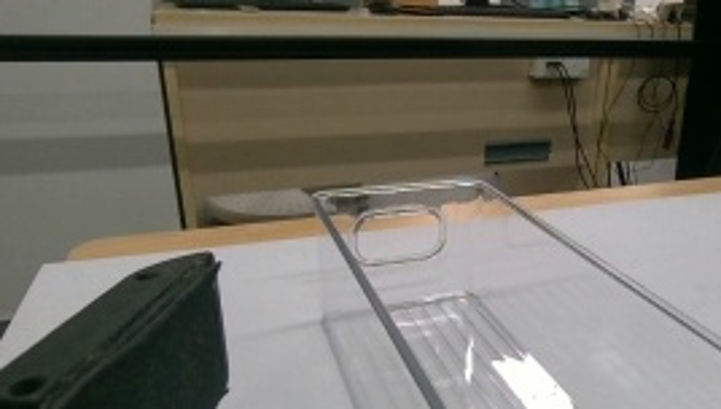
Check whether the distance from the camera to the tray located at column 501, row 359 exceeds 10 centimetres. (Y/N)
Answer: Y.
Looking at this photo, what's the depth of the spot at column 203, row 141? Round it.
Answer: 145 centimetres.
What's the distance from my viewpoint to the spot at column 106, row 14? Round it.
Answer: 128 centimetres.
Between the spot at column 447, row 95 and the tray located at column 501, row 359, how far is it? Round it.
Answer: 132 centimetres.
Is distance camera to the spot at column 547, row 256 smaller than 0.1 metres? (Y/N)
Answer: N.
